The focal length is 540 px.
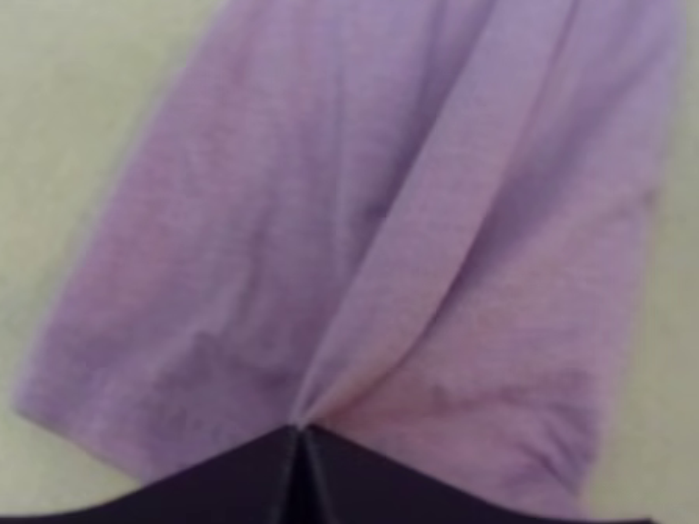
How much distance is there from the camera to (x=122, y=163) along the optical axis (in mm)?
171

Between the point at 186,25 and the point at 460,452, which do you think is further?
the point at 186,25

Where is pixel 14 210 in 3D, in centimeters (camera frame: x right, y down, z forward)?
(-11.9, -2.1, 16.7)

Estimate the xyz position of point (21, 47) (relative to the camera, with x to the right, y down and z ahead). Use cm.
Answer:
(-13.6, -9.4, 18.6)

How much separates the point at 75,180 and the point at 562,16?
0.609ft

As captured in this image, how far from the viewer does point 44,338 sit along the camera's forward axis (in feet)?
0.489

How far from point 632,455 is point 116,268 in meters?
0.175

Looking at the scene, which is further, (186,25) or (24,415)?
(186,25)

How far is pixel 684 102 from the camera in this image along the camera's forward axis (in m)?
0.184

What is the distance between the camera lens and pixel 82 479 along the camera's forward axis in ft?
0.472

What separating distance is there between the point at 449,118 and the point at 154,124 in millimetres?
98

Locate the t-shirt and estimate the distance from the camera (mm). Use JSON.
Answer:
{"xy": [243, 241], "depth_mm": 157}

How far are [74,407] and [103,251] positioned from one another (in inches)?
1.97

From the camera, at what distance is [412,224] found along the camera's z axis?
0.149m

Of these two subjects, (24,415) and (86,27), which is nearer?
(24,415)

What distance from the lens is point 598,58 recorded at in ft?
0.577

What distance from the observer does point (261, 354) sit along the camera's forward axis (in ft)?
0.482

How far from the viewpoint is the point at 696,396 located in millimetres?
155
